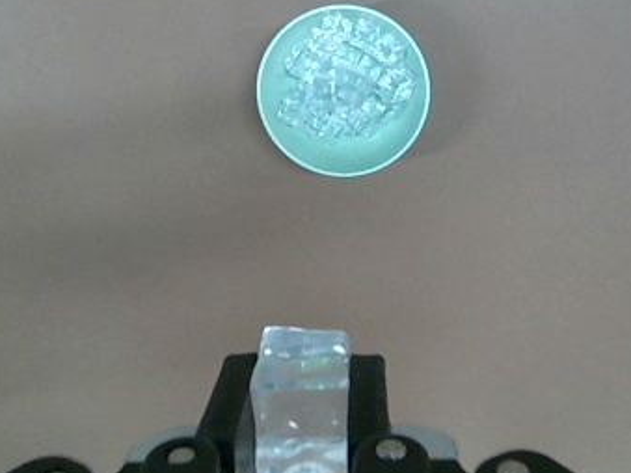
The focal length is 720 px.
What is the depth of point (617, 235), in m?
0.627
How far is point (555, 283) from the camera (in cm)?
64.0
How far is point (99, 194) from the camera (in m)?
0.648
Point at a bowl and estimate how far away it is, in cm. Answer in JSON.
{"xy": [416, 114], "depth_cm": 57.8}
